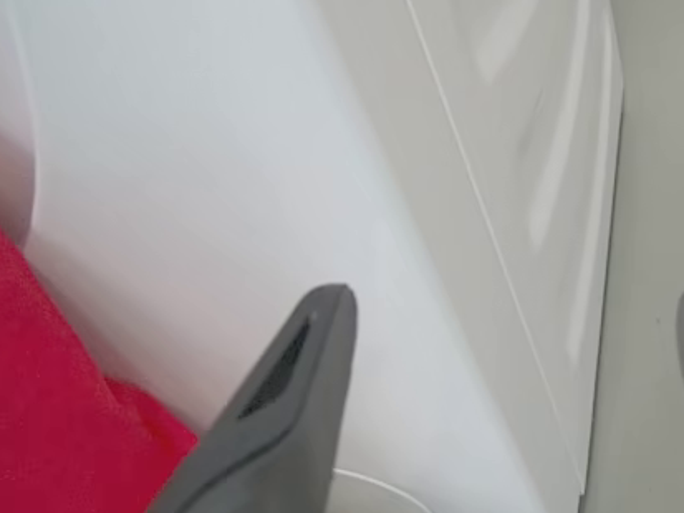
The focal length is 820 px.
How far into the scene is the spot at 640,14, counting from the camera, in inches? 31.4 inches.
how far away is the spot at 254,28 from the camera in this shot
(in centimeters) 21.2 centimeters.
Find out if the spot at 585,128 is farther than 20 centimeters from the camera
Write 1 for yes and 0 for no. 1
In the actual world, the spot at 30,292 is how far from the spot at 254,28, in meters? 0.148 meters.
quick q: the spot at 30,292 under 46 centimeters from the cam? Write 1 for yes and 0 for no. 1
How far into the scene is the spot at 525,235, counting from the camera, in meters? 0.362 meters.
